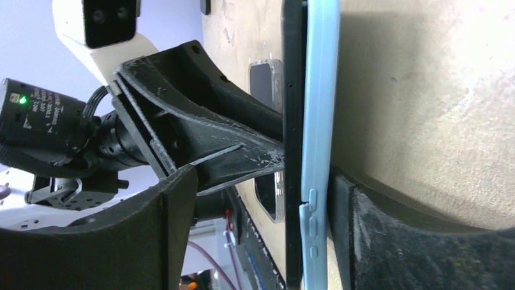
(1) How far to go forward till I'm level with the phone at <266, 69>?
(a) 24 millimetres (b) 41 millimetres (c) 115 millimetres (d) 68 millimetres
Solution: (c)
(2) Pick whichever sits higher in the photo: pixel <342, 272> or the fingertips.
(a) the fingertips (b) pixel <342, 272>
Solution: (a)
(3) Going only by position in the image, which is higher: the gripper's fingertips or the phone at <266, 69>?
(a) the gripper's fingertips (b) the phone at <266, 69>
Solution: (b)
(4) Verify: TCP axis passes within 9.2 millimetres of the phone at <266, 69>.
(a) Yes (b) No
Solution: (b)
